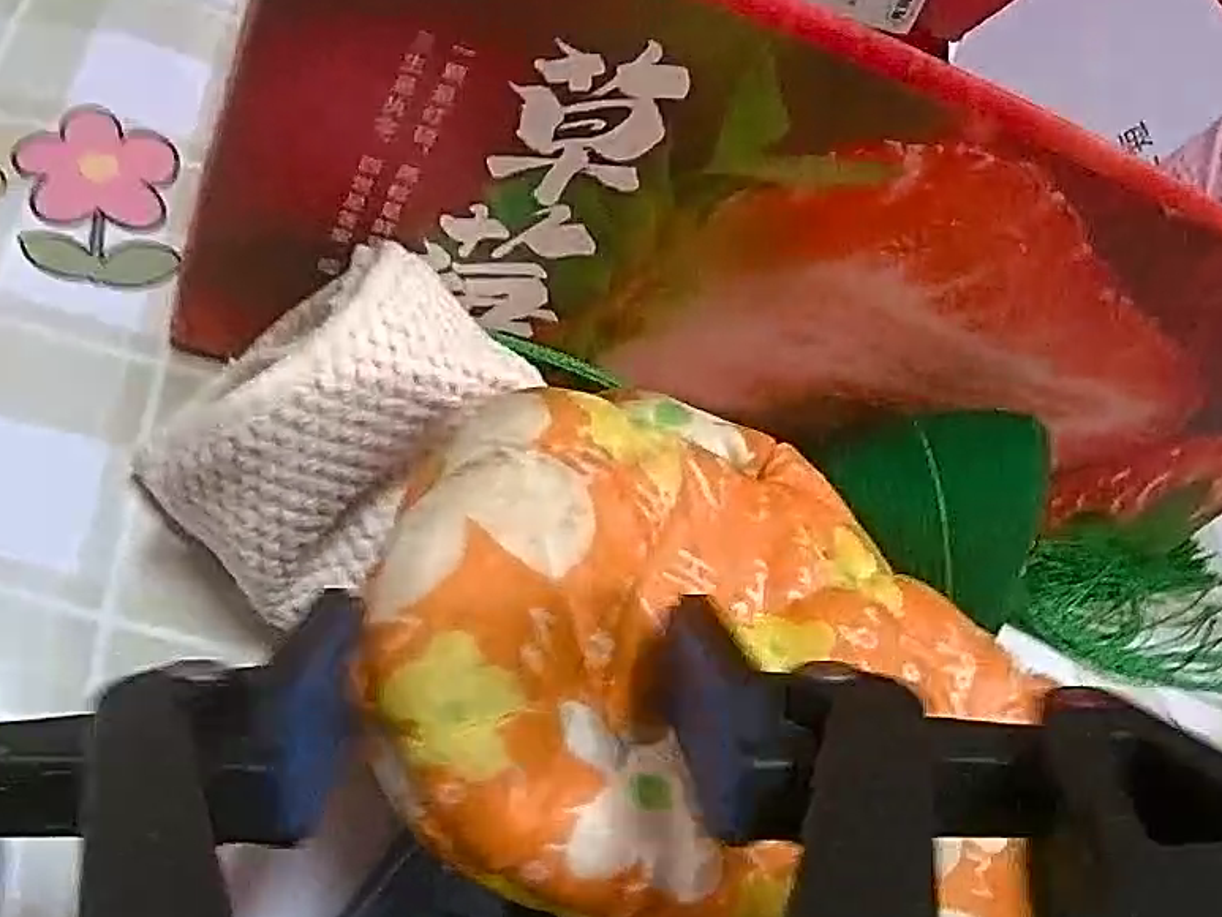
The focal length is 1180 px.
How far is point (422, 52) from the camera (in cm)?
19.2
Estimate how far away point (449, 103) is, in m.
0.200
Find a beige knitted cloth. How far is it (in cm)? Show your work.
Location: (339, 426)
Edges: (208, 553), (464, 307)
Size in the image = sqrt((464 - 208)^2 + (553 - 307)^2) = 355 px
True size: about 6.5 cm
Distance = focal length * true size / size in the image = 1180 * 6.5 / 355 = 21.6 cm
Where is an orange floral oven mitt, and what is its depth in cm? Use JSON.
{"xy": [576, 536], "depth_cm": 15.4}
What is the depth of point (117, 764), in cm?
8.3
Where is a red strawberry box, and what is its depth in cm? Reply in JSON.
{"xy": [844, 252], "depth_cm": 22.5}
